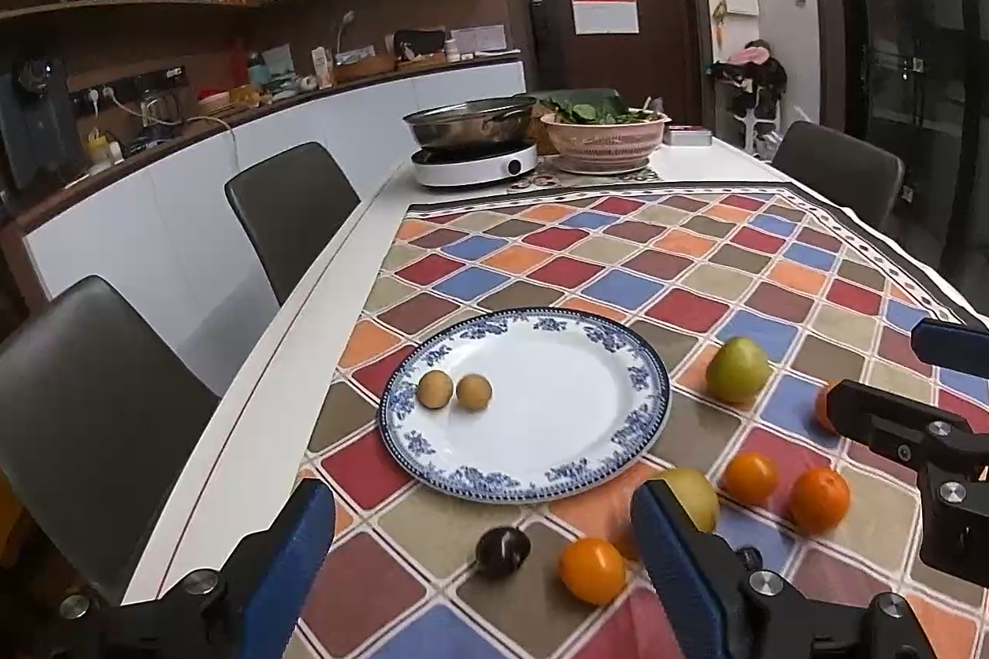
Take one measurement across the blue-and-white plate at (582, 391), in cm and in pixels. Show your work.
Actual size ≈ 21.3 cm
Edge pixels: (380, 405), (668, 405)
Size in the image = 668 − 380 = 288 px
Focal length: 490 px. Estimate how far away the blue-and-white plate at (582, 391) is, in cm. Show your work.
Distance = focal length × actual size / size in the image = 490 × 21.3 / 288 = 36.2 cm
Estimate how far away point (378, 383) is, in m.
0.414
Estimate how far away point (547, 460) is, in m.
0.312
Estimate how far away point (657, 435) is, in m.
0.300
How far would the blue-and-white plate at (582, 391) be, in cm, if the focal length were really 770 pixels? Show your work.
Distance = focal length × actual size / size in the image = 770 × 21.3 / 288 = 56.9 cm
